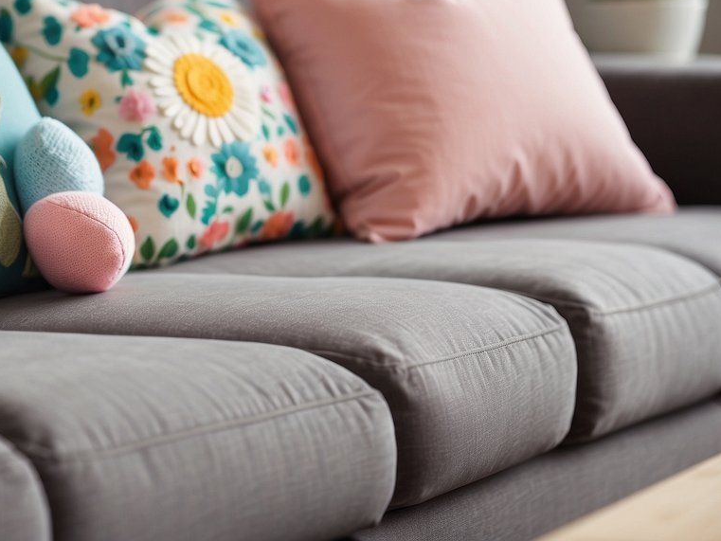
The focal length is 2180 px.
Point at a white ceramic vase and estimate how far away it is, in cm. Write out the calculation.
Position in the image: (644, 23)
Edge pixels: (573, 24), (703, 22)
Apparent size = sqrt((703 - 573)^2 + (24 - 22)^2) = 130 px
Real size: about 20.6 cm
Depth = focal length * real size / apparent size = 2180 * 20.6 / 130 = 345.4 cm
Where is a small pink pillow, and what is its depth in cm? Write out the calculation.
Position in the image: (450, 97)
Edge pixels: (254, 7), (671, 196)
Apparent size = sqrt((671 - 254)^2 + (196 - 7)^2) = 458 px
Real size: about 57.5 cm
Depth = focal length * real size / apparent size = 2180 * 57.5 / 458 = 273.7 cm
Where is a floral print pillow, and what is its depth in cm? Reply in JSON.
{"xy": [171, 110], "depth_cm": 251.7}
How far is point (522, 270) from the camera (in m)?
2.363
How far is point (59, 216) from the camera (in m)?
2.249
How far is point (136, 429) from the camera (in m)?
1.877
